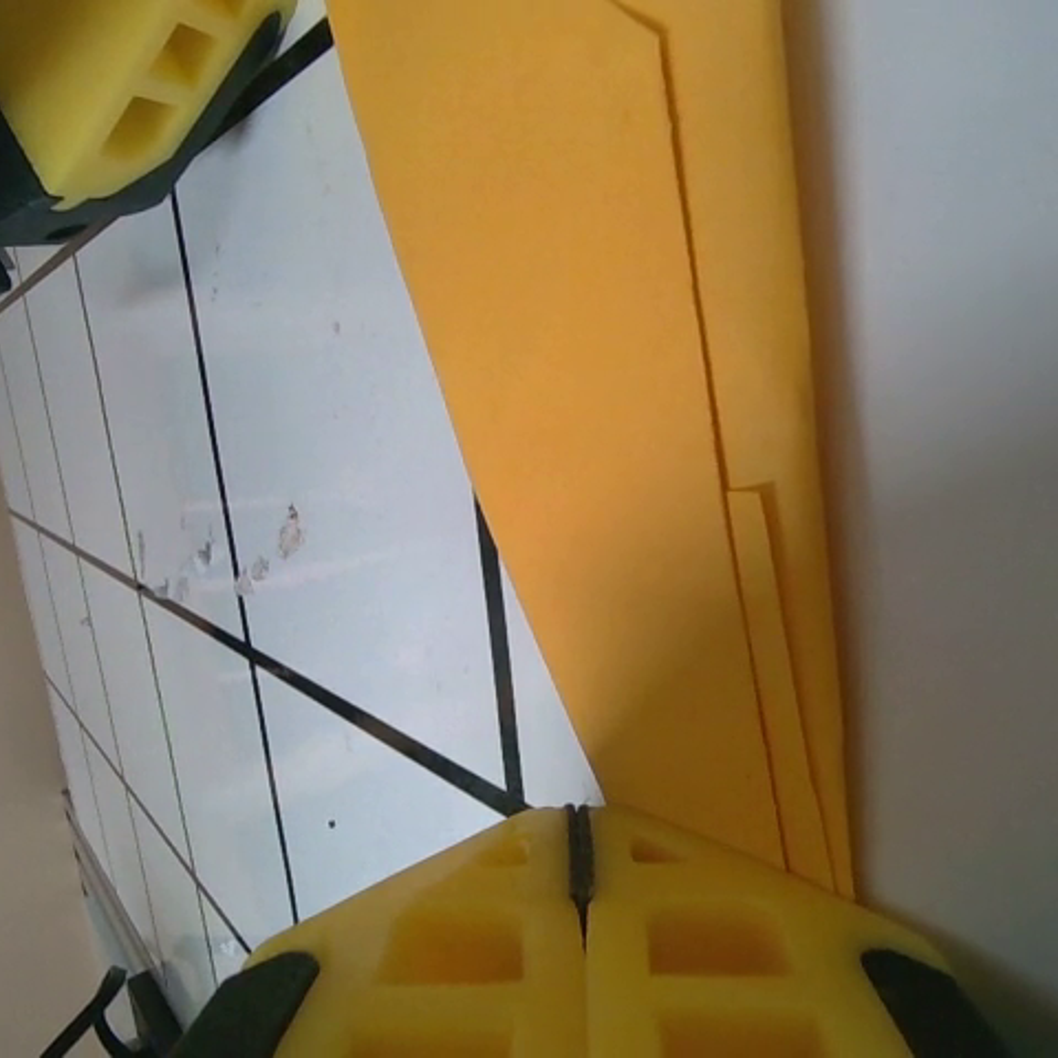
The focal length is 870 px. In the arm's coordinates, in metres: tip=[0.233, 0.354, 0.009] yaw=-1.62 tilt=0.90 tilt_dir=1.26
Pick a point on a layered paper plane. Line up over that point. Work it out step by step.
Layered paper plane: pixel (591, 397)
Spot straight below the gripper: (622, 841)
Gap right in the image ≈ 0.005 m, ignoring height (the point only appears left of the landing spot because of the viewpoint)
Gap up in the image ≈ 0.050 m
Image right, in the arm's axes = (cos(yaw), sin(yaw)) = (cos(-1.62), sin(-1.62)) = (-0.049, -0.999)
Image up, in the arm's axes = (-sin(yaw), cos(yaw)) = (0.999, -0.049)
Move = gap right × image right + gap up × image up = 0.005 × (-0.049, -0.999) + 0.050 × (0.999, -0.049) = (0.050, -0.007) m
Goal = tip + move = (0.233, 0.354) + (0.050, -0.007) = (0.283, 0.347) m
Length of the move = √(0.050² + (-0.007)²) = 0.050 m
Lined up to begin with (within 0.02 m)? 0.050 ≥ 0.02, so no
